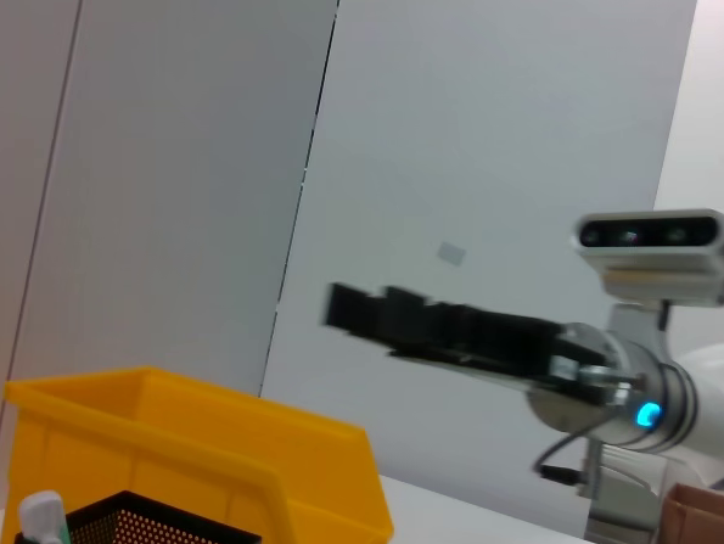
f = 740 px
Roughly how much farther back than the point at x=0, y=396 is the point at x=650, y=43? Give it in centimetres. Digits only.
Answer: 27
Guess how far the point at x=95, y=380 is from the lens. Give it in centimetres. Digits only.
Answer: 50
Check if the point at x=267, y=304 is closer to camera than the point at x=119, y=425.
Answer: nope
